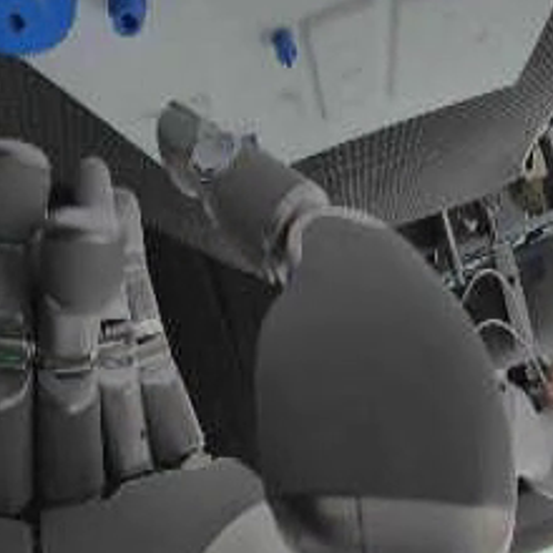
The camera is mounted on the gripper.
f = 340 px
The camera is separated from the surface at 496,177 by 0.576 m.
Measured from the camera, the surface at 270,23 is 0.199 m away.
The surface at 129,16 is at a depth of 0.145 m.
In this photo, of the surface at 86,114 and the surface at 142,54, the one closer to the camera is the surface at 142,54.
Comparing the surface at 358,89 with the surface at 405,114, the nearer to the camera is the surface at 358,89.
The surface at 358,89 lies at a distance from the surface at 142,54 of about 0.178 m.
